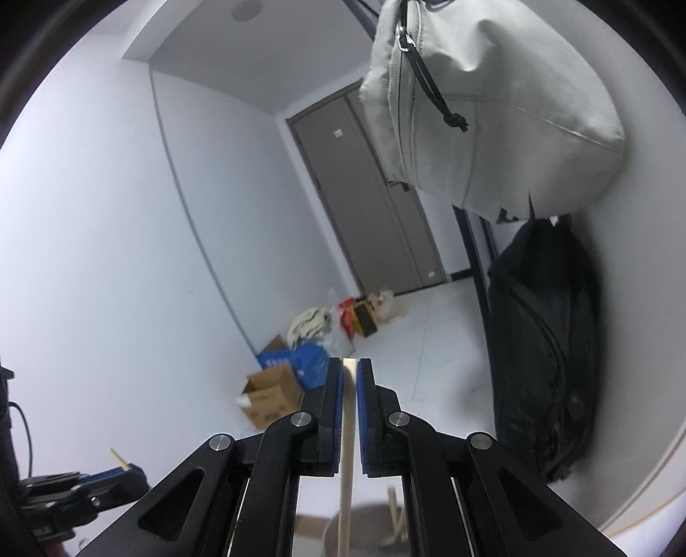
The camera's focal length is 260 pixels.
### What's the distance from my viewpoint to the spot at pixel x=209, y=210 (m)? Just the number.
1.257

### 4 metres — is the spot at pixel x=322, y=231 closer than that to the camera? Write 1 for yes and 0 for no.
1

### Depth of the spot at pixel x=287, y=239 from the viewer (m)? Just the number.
1.891

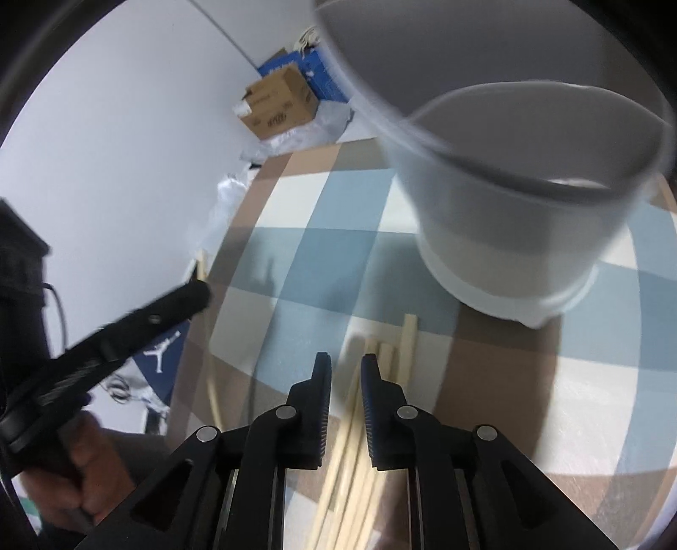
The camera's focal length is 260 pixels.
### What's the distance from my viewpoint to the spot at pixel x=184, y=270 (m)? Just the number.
0.859

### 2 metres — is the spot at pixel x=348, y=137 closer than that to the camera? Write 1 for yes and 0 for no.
1

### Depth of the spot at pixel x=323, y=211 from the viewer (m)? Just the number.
0.203

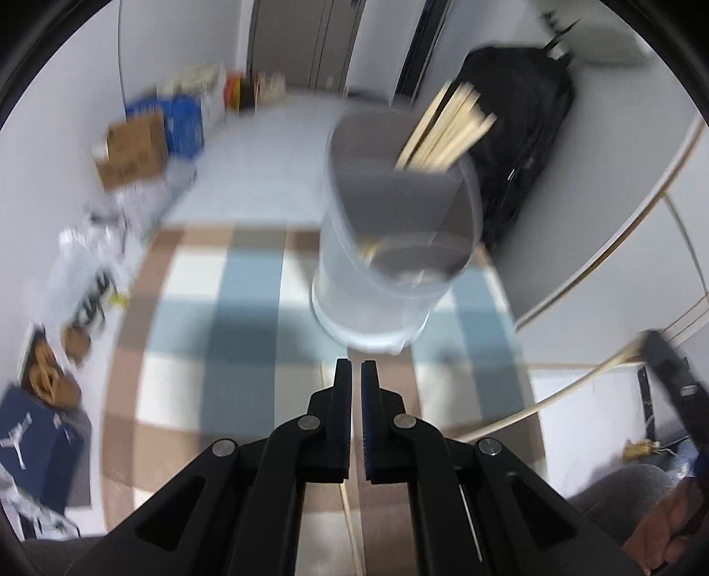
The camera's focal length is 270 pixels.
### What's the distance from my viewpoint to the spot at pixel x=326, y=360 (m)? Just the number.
0.253

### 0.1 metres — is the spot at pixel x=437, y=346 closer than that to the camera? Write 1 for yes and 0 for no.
0

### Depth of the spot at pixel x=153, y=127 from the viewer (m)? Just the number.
0.583

